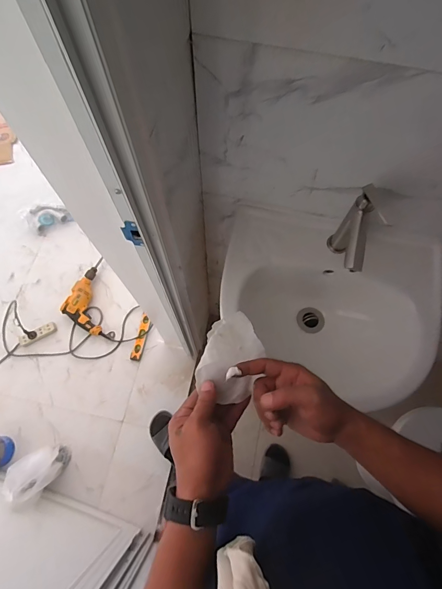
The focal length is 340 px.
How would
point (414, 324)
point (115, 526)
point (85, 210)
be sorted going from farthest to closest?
point (115, 526) > point (414, 324) > point (85, 210)

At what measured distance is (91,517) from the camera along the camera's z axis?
1.220 m

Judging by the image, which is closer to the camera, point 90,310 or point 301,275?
point 301,275

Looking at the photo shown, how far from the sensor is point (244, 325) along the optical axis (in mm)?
476

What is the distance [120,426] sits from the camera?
136.8 cm

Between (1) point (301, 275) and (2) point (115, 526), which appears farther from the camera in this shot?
(2) point (115, 526)

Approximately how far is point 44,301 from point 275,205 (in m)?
1.272

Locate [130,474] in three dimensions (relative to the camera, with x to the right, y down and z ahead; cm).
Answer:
(-35.0, 70.1, 131.9)

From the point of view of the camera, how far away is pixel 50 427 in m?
1.374

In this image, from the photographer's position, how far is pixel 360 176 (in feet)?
1.847

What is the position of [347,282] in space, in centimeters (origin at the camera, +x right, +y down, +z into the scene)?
(26.2, -2.6, 70.7)

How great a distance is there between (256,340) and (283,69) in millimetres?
350

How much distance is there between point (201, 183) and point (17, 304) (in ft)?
4.028

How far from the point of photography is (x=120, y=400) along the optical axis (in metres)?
1.406

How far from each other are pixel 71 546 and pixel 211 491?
3.581 feet

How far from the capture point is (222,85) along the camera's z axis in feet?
1.533

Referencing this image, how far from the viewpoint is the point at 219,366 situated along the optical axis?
44.2 centimetres

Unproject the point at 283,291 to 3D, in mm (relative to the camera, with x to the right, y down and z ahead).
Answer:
(143, -8, 775)

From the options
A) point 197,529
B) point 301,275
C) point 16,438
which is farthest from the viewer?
point 16,438

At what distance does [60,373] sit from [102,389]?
0.201 meters

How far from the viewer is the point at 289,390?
0.383 meters

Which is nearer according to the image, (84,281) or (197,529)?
(197,529)

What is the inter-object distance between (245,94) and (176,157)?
0.133m
